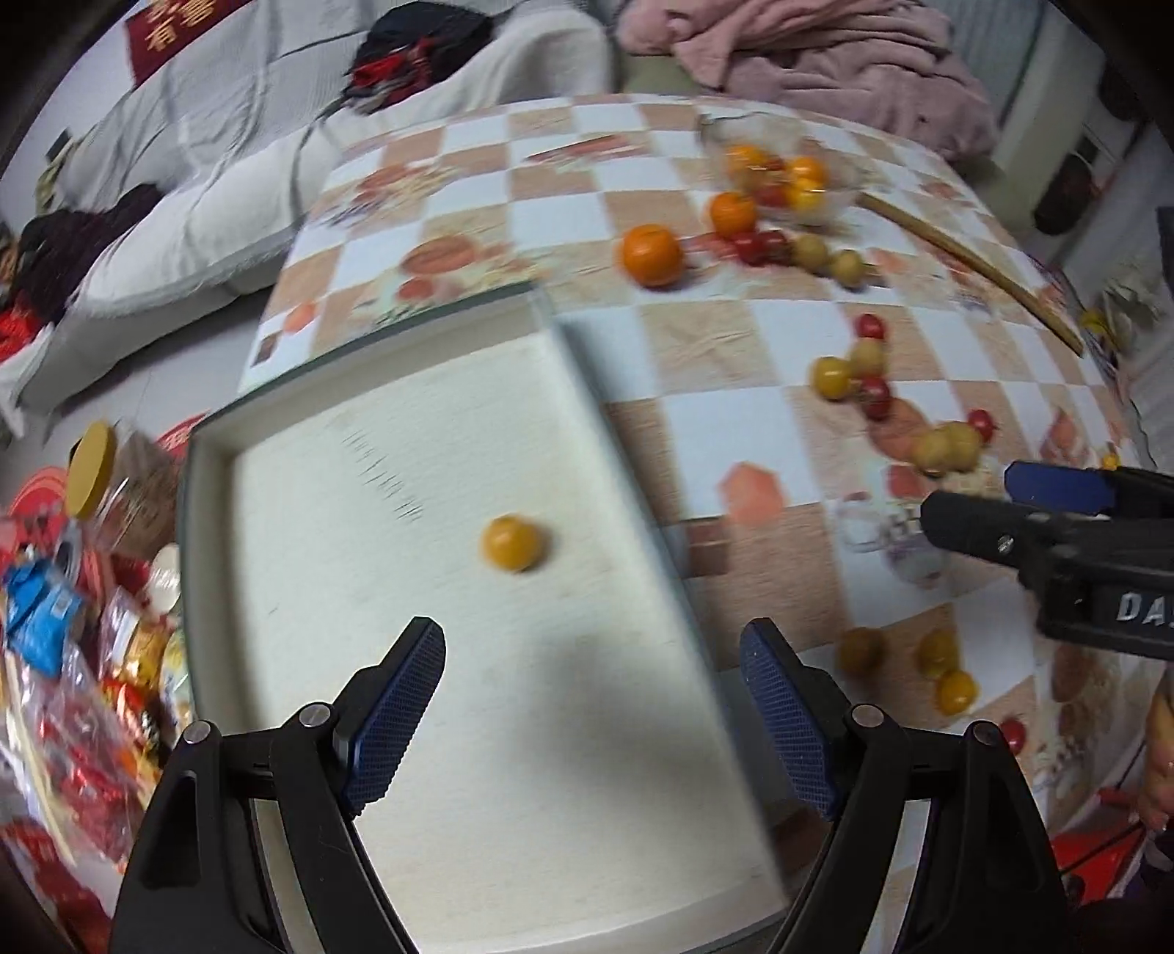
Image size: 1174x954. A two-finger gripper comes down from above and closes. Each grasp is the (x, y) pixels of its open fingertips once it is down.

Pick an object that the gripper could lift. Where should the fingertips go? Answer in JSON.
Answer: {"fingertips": [[578, 269], [722, 280]]}

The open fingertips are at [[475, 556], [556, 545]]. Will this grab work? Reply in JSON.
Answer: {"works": true}

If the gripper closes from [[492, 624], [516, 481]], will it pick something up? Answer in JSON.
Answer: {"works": true}

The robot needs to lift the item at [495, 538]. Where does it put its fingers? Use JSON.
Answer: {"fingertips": [[470, 578], [561, 521]]}

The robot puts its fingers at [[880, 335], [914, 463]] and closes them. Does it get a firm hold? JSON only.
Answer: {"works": false, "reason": "misses"}

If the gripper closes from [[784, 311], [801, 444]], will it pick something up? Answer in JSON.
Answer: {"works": false, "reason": "slips"}

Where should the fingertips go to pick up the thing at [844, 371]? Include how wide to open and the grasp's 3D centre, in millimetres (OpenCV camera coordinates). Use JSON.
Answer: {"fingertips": [[841, 329], [867, 445]], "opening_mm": 80, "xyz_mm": [142, -65, 210]}

